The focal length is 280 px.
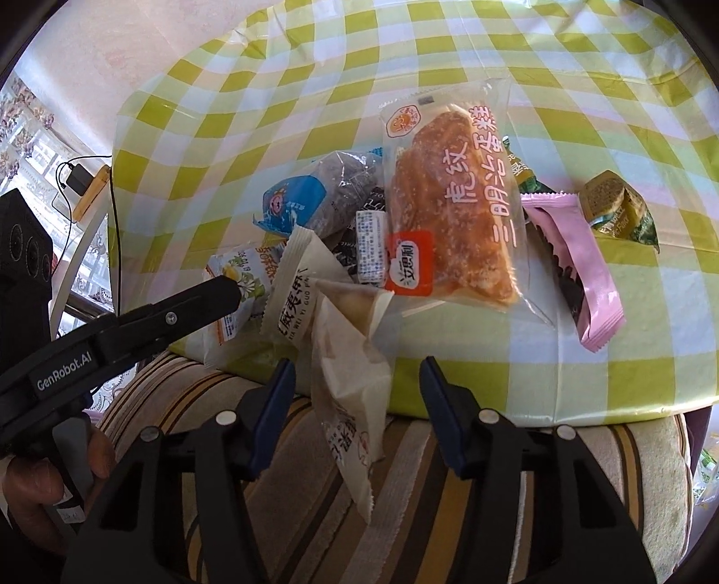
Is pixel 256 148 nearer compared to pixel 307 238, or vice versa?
pixel 307 238

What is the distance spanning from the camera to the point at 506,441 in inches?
2.39

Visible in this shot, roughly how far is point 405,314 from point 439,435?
0.229 ft

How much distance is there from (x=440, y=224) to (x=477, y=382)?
74 millimetres

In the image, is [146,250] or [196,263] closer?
[196,263]

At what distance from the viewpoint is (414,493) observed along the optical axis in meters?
0.084

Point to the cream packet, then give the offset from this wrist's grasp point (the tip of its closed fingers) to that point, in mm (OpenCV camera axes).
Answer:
(351,373), offset (-4, -10, -38)

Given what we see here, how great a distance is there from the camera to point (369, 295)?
111 mm

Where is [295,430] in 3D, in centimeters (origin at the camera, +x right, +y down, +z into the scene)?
(-3.0, 6.4, 11.9)

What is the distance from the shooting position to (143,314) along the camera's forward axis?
8.7cm

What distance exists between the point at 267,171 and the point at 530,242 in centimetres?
24.0

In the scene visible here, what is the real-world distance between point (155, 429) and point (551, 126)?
1.005 feet

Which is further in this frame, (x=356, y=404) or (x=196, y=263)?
(x=196, y=263)

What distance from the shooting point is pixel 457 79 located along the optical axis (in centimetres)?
22.0

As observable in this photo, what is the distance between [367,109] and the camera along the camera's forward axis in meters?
0.240

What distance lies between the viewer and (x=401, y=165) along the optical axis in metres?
0.113

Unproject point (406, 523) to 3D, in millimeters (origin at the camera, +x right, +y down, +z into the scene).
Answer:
(17, 81, 73)

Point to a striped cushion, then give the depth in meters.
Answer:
[450, 517], 0.072 meters

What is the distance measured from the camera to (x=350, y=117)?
24.1 centimetres
